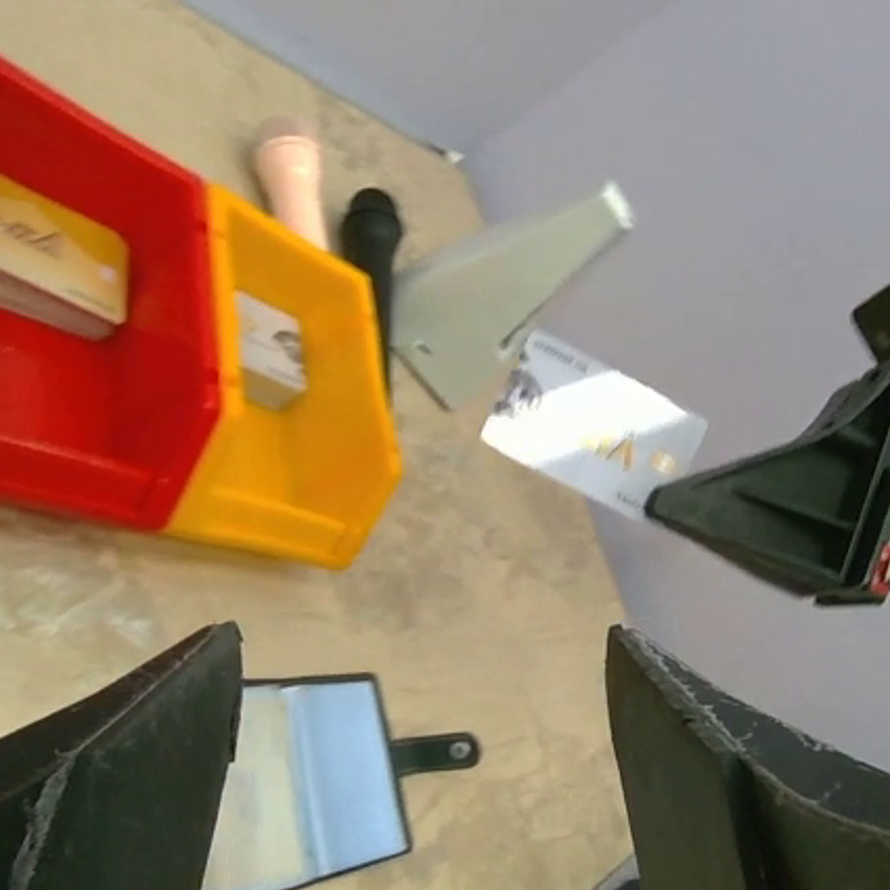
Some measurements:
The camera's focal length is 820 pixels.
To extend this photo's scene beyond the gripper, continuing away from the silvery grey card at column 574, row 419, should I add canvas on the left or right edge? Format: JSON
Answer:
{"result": "left"}
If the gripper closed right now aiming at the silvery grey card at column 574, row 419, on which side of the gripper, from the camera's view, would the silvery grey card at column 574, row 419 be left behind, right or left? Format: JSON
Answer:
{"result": "right"}
